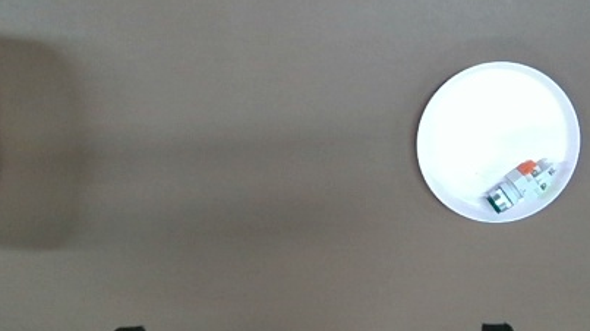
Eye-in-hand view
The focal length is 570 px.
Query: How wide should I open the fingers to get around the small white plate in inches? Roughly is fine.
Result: Approximately 7 in
